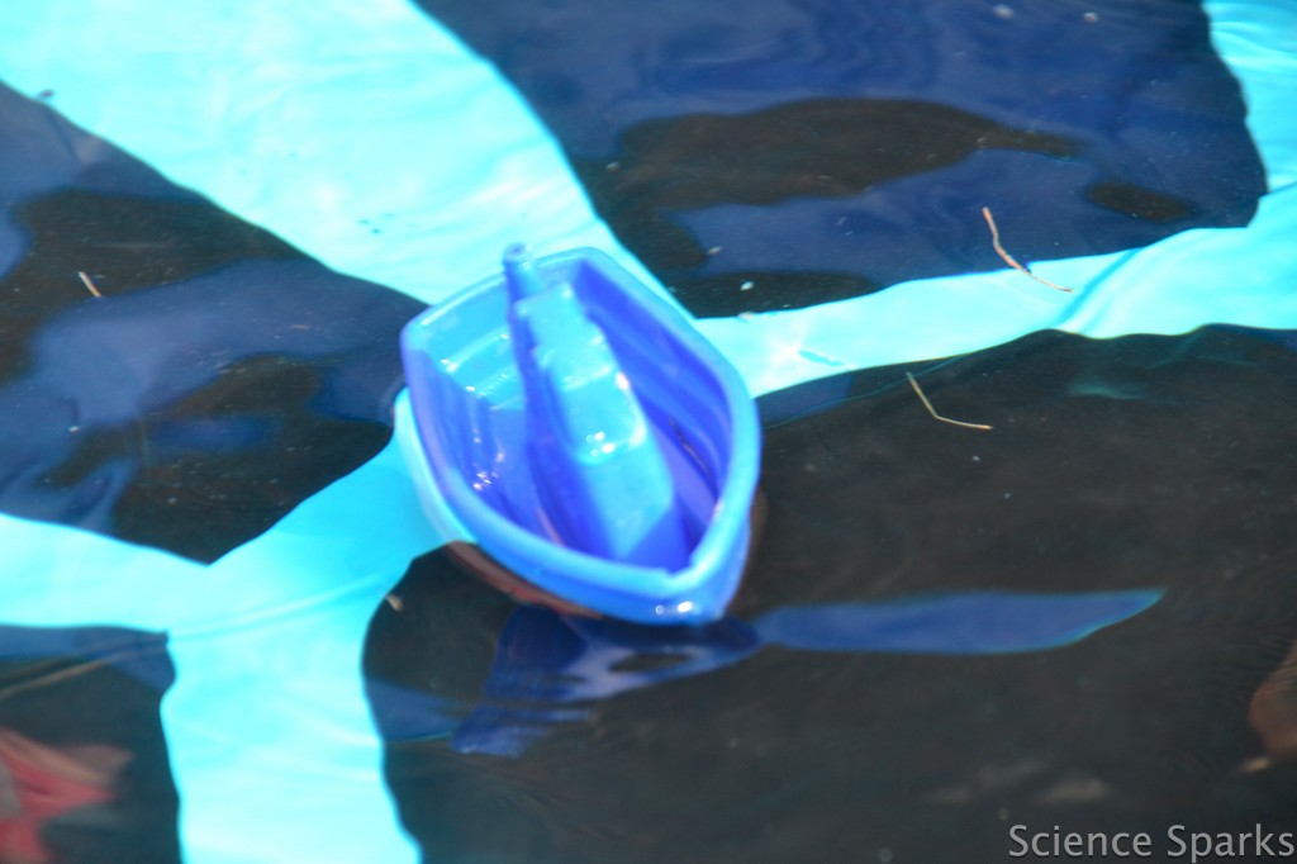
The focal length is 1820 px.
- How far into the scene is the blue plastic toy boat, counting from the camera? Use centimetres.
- 40.1 centimetres.
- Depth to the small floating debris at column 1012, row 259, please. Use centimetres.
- 52.8 centimetres.
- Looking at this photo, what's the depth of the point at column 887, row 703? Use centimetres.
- 40.3 centimetres.
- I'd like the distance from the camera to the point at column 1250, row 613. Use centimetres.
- 41.2 centimetres.
